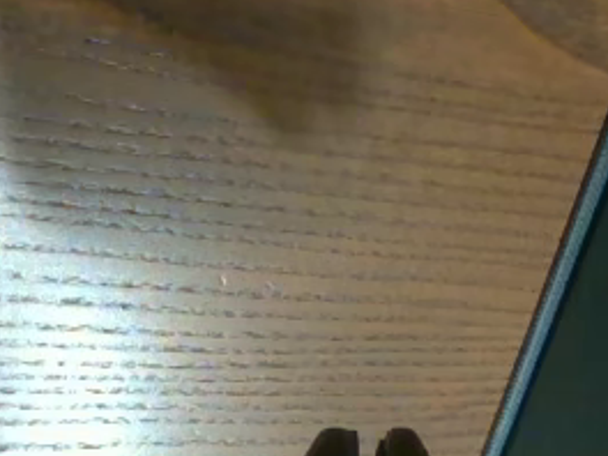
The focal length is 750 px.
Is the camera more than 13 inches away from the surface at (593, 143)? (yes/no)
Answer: no
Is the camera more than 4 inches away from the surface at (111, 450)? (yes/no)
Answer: yes
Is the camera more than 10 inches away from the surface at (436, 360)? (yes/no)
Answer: no
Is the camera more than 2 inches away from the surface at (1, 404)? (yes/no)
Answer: yes
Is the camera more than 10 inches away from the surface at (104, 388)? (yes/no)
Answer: no
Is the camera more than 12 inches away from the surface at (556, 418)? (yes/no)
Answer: no
